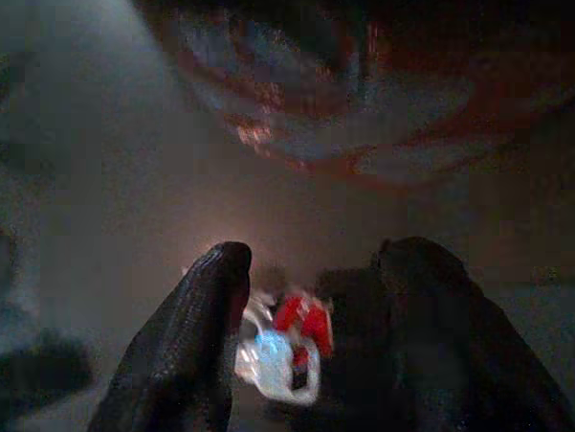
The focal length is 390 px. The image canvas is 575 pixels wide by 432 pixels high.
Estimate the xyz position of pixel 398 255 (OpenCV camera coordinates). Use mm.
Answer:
(26, 9, 89)

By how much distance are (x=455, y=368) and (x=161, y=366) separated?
4.8 cm

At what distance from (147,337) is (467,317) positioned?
0.056 m

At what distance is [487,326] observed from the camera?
0.218 ft

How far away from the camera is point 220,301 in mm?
74

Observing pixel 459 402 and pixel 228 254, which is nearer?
pixel 459 402

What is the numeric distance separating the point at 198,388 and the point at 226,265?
1.08 inches

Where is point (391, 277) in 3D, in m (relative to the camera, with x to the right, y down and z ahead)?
(0.023, 0.014, 0.087)

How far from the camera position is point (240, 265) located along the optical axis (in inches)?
3.57

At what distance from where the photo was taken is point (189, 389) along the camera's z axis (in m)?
0.060

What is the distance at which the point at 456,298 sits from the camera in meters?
0.071

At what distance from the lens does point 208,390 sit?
2.54 inches

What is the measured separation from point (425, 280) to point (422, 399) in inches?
0.95

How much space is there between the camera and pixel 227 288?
78 millimetres

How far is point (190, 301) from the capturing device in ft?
0.235

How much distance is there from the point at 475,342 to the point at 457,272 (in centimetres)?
1.7

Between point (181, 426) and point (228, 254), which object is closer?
point (181, 426)

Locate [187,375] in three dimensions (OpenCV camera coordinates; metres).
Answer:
(-0.016, 0.025, 0.060)

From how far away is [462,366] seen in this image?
0.064 meters
